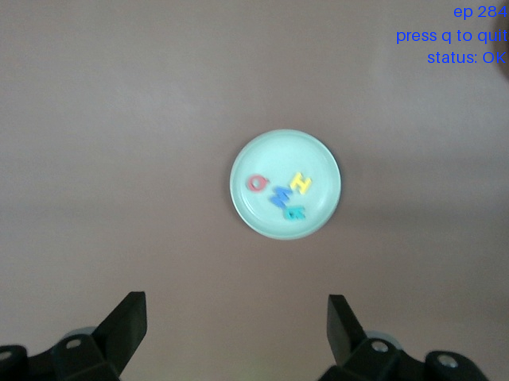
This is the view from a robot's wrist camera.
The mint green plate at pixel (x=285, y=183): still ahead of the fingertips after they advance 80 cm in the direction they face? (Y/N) N
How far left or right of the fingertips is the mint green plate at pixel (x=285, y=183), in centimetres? right 6 cm
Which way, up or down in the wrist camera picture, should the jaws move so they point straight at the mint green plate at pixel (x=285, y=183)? up
